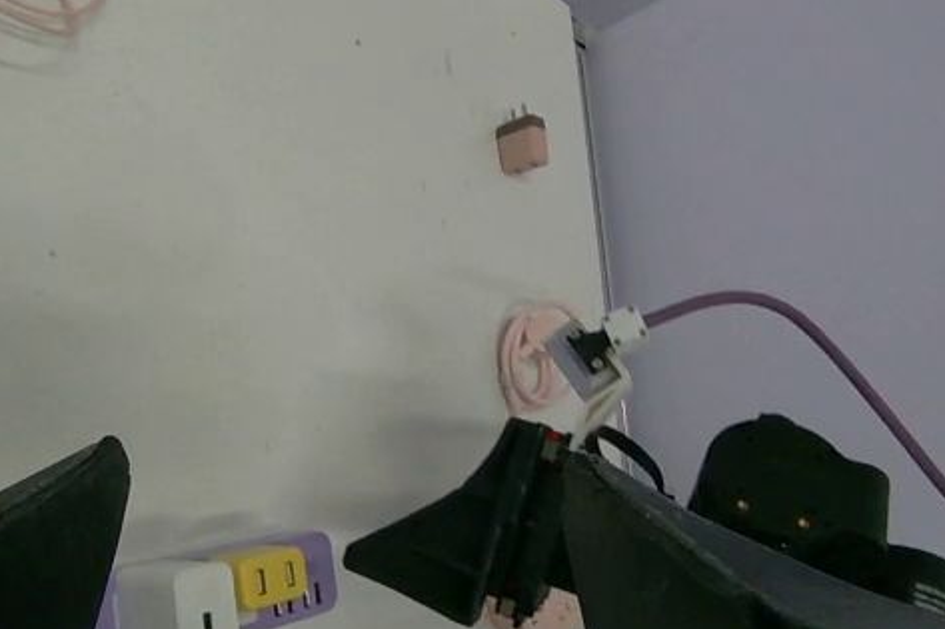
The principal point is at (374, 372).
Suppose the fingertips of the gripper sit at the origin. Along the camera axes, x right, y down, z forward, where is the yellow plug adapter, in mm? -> [-47, 84, 242]
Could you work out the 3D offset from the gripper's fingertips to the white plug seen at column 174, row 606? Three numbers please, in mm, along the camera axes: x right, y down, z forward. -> [-82, 85, 195]
